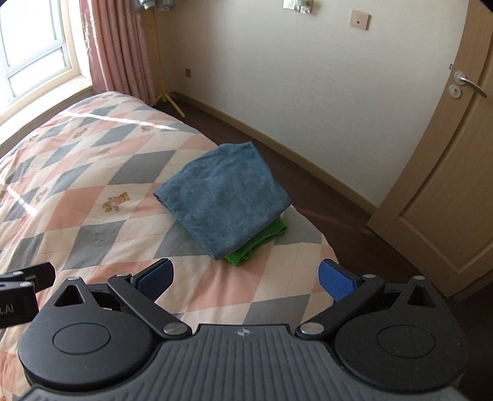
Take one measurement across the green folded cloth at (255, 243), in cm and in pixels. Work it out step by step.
True size: about 14.9 cm
Edges: (229, 263), (284, 222)
Size in pixels = sqrt((284 - 229)^2 + (263 - 222)^2) = 69 px
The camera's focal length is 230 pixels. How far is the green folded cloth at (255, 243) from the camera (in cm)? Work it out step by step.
Depth = focal length * true size / size in pixels = 230 * 14.9 / 69 = 49.7 cm
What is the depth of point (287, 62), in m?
1.088
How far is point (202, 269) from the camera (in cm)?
46.0
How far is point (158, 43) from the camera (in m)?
1.550
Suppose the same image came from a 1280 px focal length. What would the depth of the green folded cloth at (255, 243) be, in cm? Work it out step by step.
Depth = focal length * true size / size in pixels = 1280 * 14.9 / 69 = 276.4 cm
